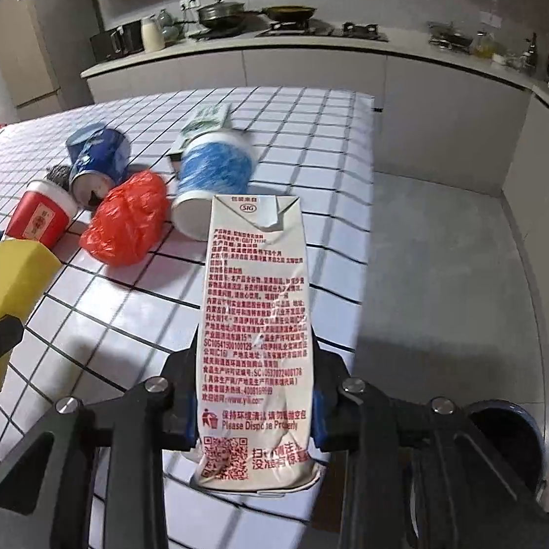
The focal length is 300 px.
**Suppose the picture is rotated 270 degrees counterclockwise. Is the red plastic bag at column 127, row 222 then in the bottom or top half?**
top

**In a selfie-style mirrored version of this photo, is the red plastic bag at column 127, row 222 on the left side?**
no

